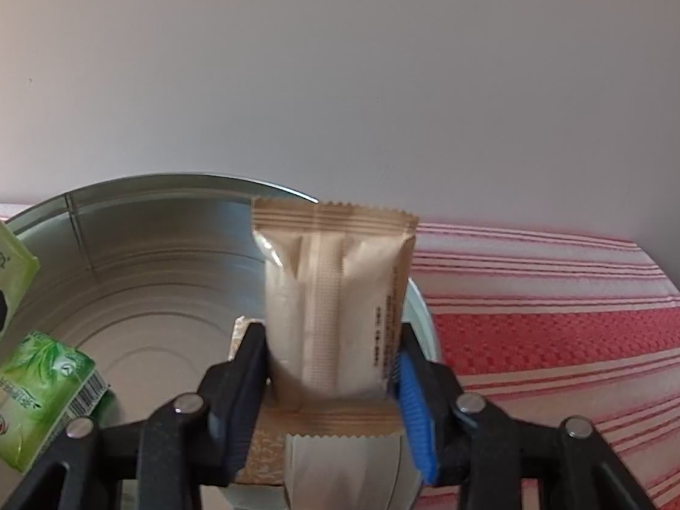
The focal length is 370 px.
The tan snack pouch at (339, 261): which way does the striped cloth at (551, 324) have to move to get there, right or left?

Left.

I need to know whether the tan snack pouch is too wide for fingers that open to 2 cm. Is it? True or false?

True.

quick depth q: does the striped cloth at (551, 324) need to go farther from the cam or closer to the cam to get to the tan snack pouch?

Closer.

